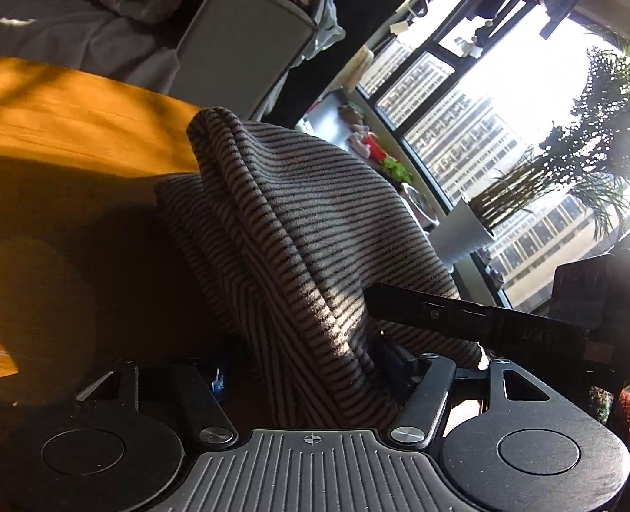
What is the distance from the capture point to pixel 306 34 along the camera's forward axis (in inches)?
22.42

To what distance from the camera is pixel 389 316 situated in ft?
0.496

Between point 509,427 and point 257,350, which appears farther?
point 257,350

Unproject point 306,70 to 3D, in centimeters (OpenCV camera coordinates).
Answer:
(-2.9, -71.4, 111.0)

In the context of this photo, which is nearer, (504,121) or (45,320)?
(45,320)

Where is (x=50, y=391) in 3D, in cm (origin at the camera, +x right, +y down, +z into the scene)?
(-10.8, 5.5, 9.1)

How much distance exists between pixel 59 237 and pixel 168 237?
68mm

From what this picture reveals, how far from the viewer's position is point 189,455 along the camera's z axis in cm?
5.5

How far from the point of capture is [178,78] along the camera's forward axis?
56.4 cm

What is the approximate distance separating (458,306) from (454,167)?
260.5 cm

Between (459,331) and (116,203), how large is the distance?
0.668ft

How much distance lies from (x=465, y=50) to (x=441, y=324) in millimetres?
3103

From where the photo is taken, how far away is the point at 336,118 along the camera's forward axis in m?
2.769

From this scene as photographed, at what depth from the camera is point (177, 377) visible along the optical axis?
84mm

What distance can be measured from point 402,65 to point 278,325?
366.3cm

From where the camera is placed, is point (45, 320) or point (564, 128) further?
point (564, 128)

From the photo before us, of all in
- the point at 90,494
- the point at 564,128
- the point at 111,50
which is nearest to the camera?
the point at 90,494

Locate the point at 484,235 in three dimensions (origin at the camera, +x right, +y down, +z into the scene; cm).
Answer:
(95.3, -12.0, 165.9)

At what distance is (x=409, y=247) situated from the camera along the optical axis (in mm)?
187

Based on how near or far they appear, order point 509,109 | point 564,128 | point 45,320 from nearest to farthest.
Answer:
point 45,320 → point 564,128 → point 509,109

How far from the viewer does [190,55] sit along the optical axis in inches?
21.05

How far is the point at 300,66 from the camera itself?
108.3 centimetres

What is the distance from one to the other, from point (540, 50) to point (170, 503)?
304.5 centimetres
